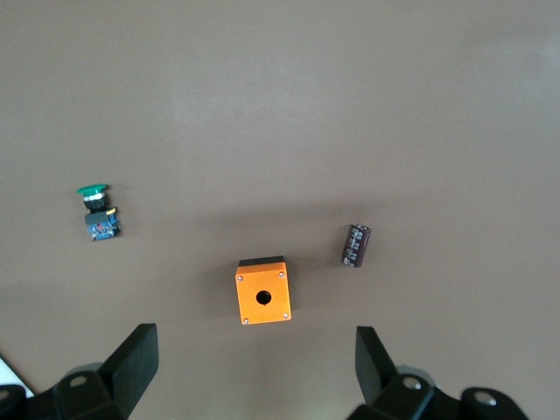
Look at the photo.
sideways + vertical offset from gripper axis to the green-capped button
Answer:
9.9in left / 0.8in up
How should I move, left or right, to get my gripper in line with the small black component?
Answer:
right
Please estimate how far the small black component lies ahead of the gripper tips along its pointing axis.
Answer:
around 13.6in
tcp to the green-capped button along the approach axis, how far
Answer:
around 13.0in
